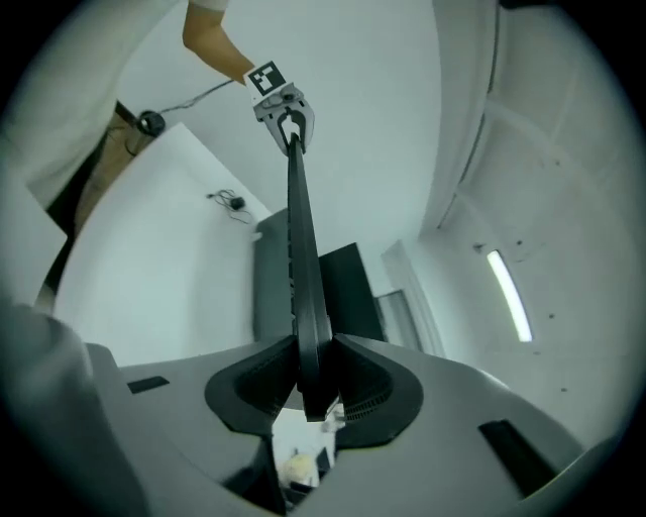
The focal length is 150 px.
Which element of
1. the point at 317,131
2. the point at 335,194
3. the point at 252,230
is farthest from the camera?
the point at 335,194

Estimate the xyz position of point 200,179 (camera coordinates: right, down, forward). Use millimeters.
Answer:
(-488, -318, 483)

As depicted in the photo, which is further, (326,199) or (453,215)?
(453,215)

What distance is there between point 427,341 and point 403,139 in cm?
335.1

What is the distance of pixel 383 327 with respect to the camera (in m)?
0.49

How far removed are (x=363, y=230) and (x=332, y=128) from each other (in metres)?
1.64

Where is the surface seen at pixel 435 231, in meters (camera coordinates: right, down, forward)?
(2.703, -0.611, 3.072)

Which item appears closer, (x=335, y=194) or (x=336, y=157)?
(x=336, y=157)

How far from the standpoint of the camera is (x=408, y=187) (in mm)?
1784

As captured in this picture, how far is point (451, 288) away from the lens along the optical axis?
8.152 feet

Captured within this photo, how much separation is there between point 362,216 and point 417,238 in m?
1.95

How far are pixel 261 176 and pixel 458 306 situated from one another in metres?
3.79

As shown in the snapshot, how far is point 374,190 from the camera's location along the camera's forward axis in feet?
5.69

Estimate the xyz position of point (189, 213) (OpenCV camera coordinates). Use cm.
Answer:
(-45.4, -15.3, 42.0)

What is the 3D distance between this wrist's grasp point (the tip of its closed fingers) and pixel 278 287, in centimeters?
47.8

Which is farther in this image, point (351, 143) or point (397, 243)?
point (397, 243)

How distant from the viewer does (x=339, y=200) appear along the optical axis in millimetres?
1775

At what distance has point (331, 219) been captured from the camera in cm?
204.6

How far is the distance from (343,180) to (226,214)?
1308 millimetres

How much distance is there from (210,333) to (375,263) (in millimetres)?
3665

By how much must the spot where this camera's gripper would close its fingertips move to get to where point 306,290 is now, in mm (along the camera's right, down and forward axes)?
(-3, -30, 0)

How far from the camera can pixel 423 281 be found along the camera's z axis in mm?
2786

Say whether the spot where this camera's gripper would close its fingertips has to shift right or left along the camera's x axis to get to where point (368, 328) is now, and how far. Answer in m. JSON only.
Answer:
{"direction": "right", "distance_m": 0.178}

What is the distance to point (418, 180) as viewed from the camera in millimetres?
1697

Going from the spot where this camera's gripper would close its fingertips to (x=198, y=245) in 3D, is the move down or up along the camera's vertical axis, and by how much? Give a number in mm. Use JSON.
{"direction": "up", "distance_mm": 93}

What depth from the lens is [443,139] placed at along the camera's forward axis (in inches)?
47.28

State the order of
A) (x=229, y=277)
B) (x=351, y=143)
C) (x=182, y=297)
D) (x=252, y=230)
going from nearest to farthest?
(x=182, y=297) → (x=229, y=277) → (x=252, y=230) → (x=351, y=143)
